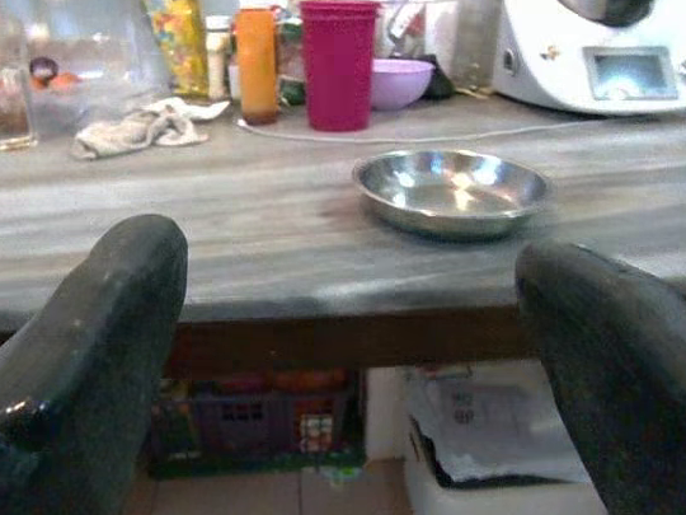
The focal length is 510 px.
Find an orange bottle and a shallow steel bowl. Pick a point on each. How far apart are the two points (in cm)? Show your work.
Orange bottle: pixel (257, 64), depth ≈ 67.3 cm
Shallow steel bowl: pixel (452, 187), depth ≈ 44.4 cm
Difference across the image ≈ 26.5 cm
Depth difference = 67.3 − 44.4 = 22.9 cm
Distance = √(difference across the image² + depth difference²) = √(26.5² + 22.9²) = 35.0 cm
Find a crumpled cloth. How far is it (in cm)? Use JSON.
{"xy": [142, 126], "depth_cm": 62.0}
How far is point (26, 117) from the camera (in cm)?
62.4
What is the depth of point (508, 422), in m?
0.797
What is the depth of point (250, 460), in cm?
102.2
